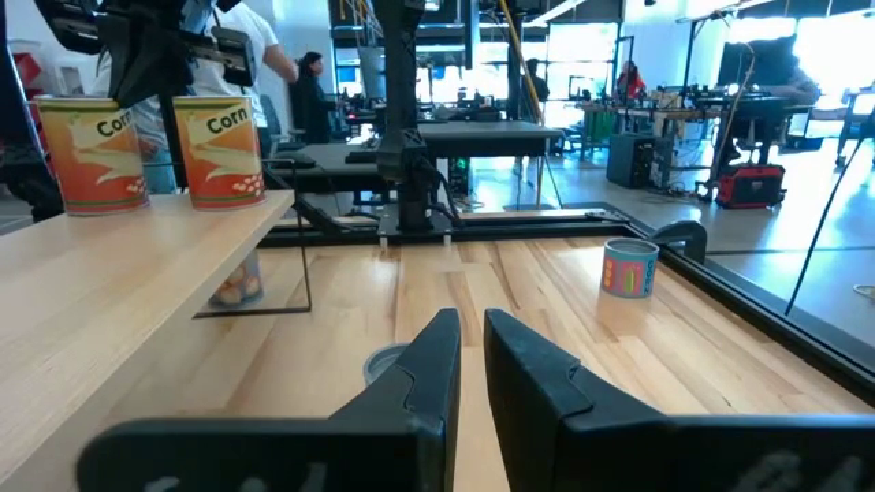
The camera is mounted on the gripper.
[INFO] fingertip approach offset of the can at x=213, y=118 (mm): 296
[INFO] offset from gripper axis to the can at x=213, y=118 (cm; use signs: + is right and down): (-20, -3)
